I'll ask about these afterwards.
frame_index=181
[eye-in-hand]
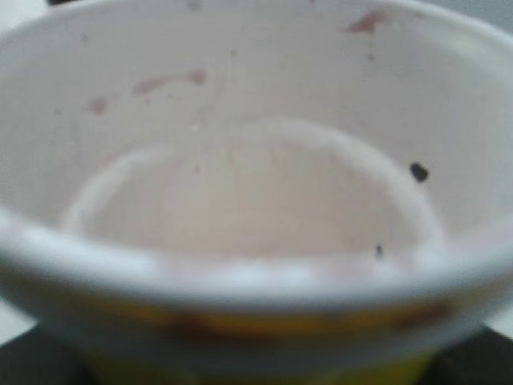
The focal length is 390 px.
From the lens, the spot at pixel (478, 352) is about 63 millimeters away.
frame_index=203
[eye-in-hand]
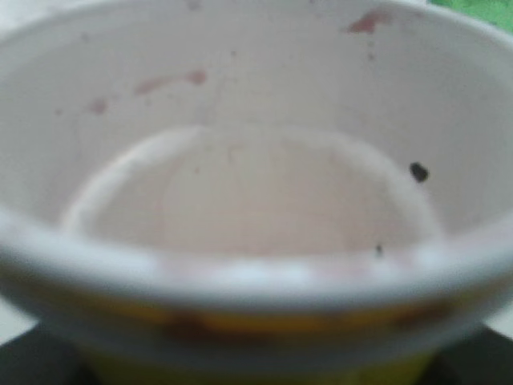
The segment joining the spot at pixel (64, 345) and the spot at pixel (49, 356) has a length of 4 millimeters.
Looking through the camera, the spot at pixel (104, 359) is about 62 millimeters away.
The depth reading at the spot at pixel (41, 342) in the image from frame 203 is 66 millimeters.
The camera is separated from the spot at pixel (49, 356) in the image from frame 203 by 61 millimeters.
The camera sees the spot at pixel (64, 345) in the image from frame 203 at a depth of 65 millimeters.
